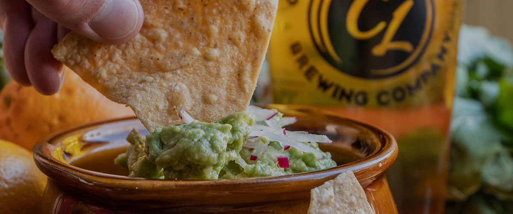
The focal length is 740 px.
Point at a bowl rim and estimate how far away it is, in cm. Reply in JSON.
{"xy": [125, 181], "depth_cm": 25.1}
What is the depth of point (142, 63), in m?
0.313
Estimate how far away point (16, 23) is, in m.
0.375
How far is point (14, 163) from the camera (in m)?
0.334
